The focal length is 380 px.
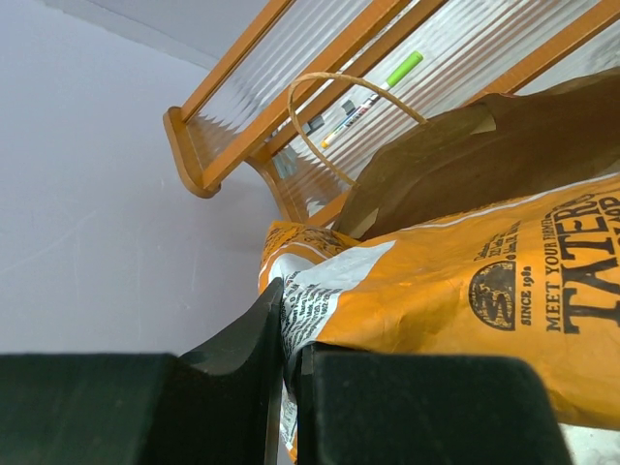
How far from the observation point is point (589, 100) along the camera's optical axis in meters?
0.243

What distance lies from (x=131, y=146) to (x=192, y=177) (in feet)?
0.536

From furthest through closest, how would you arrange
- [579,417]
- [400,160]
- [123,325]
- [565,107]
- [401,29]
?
1. [401,29]
2. [123,325]
3. [400,160]
4. [565,107]
5. [579,417]

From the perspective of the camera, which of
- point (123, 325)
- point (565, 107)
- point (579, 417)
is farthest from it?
point (123, 325)

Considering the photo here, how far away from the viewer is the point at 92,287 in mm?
357

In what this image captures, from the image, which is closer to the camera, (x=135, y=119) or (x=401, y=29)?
(x=401, y=29)

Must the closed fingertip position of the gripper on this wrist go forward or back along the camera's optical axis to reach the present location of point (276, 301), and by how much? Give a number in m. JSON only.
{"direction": "back", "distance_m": 0.037}

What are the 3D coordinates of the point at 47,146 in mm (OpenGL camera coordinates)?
(-269, 92, -381)

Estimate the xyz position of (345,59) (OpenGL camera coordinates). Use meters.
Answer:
(0.024, 0.132, -0.280)

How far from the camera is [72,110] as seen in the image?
0.419m

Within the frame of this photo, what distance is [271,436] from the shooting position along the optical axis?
0.067 metres

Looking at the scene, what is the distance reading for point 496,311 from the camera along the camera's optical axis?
0.259ft

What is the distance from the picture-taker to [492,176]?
375 millimetres

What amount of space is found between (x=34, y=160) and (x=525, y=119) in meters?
0.437

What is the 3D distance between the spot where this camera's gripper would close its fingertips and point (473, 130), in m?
0.213

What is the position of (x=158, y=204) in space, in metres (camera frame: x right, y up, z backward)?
(-0.186, 0.039, -0.454)

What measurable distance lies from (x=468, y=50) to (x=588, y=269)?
35.1cm

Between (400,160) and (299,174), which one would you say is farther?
(299,174)

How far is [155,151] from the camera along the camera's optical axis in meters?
0.484

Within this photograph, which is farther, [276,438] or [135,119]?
[135,119]

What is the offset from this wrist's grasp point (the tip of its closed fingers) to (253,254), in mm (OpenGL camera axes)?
(-79, -5, -396)

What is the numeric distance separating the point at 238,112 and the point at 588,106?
0.895ft

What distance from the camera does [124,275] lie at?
385 millimetres

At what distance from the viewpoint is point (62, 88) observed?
421 mm

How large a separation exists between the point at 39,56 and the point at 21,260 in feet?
0.802

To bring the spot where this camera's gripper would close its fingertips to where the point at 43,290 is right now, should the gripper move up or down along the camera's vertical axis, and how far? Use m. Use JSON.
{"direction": "down", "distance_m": 0.027}
